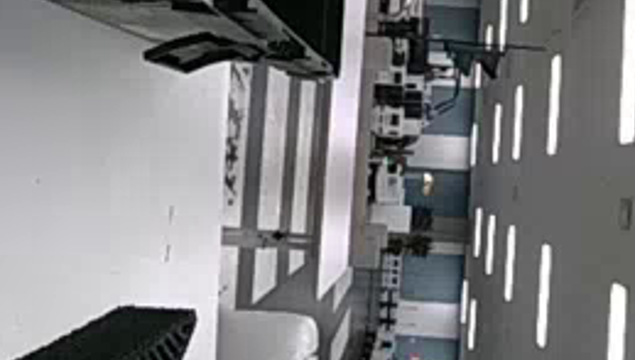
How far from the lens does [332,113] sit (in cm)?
142.9

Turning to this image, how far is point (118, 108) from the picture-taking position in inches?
17.08

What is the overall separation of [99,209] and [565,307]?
6.02 meters

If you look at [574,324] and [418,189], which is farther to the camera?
[418,189]

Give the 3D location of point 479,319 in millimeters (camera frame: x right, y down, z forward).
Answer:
(3245, 2804, 10420)

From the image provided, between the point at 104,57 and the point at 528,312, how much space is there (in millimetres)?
7817

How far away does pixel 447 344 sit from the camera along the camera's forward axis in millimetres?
11417

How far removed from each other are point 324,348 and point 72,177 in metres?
6.60

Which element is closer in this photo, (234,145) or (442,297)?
(234,145)

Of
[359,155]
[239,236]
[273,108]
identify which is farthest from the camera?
[359,155]

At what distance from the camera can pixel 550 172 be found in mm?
6507

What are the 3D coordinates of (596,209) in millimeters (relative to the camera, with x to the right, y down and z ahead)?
(2635, 286, 4716)

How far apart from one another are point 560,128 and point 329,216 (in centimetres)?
557.4

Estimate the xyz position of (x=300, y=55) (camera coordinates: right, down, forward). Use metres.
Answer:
(-0.012, -0.093, 0.397)

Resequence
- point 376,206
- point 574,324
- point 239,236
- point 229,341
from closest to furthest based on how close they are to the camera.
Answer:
point 239,236 → point 229,341 → point 574,324 → point 376,206

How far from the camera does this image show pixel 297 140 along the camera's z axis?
4355mm

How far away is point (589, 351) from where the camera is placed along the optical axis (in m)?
4.71

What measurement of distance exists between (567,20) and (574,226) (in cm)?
256.8

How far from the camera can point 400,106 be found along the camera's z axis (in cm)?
942.0

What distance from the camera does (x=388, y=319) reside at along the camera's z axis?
461.24 inches

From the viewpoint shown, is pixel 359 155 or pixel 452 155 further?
pixel 452 155

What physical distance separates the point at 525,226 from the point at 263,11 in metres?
8.03

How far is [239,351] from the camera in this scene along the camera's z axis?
8.366 ft
